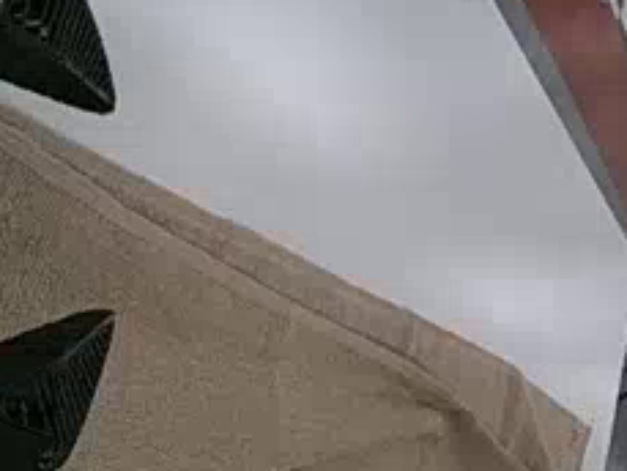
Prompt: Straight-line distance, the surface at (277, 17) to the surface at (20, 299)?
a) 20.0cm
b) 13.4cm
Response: a

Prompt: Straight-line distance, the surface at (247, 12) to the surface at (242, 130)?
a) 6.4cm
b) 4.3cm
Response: a

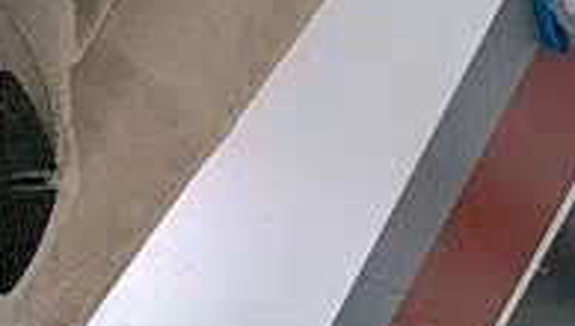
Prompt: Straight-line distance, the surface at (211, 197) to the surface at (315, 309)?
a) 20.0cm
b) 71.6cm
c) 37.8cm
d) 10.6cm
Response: a

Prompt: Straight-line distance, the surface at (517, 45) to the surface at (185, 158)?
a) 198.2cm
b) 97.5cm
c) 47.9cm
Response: a

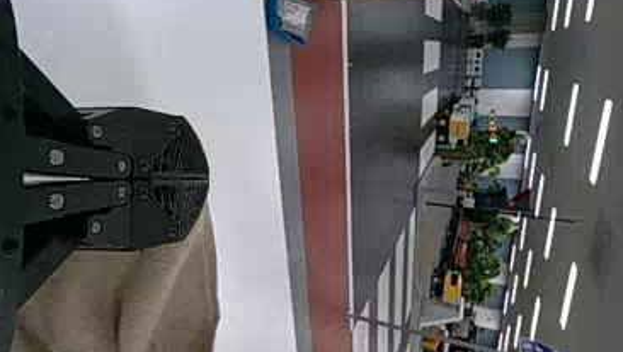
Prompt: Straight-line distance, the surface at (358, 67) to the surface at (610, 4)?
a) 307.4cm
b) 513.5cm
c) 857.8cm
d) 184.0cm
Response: b

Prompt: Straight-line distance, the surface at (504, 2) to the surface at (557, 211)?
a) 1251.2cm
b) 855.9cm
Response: b

